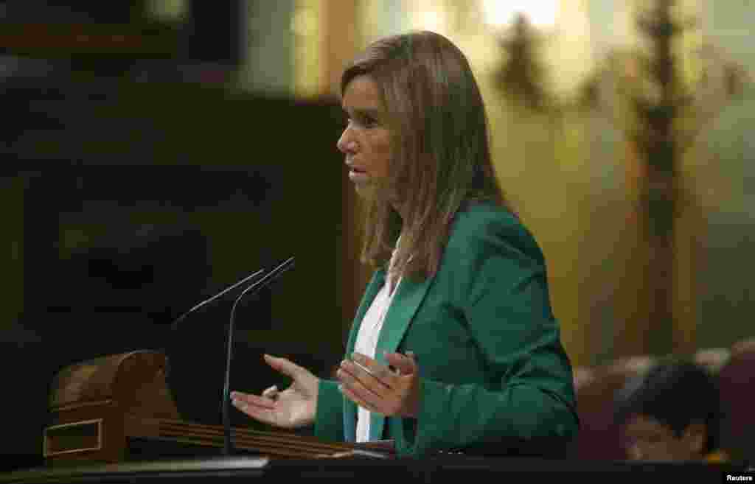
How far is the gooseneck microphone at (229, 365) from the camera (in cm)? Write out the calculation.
Opposite edges: (288, 258), (224, 453)
Actual span across the view ≈ 25.7 cm
Span in the image = √((288 - 224)² + (453 - 258)²) = 205 px
Focal length ≈ 8050 px
Depth = focal length · actual span / span in the image = 8050 · 25.7 / 205 = 1009.2 cm
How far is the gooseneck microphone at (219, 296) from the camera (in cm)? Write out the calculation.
Opposite edges: (172, 323), (263, 268)
Actual span across the view ≈ 13.4 cm
Span in the image = √((263 - 172)² + (323 - 268)²) = 106 px
Depth = focal length · actual span / span in the image = 8050 · 13.4 / 106 = 1017.6 cm
